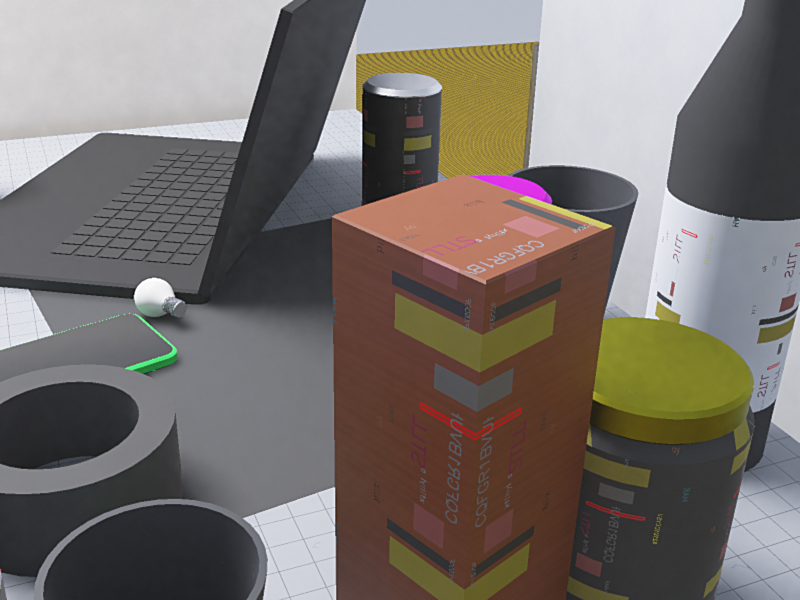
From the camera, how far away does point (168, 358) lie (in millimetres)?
608

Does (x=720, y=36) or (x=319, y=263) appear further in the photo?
(x=720, y=36)

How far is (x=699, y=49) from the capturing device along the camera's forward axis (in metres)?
0.955

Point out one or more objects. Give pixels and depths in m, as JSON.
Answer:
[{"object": "bulb", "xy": [158, 299], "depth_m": 0.654}, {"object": "jar", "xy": [660, 463], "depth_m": 0.359}]

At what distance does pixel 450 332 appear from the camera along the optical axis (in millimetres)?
301

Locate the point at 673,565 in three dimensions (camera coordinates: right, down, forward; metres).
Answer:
(0.109, 0.106, 0.382)

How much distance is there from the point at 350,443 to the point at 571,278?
0.354 ft

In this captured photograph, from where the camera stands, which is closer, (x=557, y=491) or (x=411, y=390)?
(x=411, y=390)

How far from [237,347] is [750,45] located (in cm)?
36.4

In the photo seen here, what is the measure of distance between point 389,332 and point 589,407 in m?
0.086

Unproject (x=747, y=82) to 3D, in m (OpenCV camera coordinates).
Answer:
(0.160, -0.100, 0.441)

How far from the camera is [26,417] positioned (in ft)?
1.638

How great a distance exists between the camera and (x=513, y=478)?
0.334 metres

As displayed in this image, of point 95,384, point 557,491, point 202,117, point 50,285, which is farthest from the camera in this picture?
point 202,117

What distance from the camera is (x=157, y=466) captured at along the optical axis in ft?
1.498

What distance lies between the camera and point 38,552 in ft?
1.427

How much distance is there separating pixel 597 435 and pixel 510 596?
2.74 inches

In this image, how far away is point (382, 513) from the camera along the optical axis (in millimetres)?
361
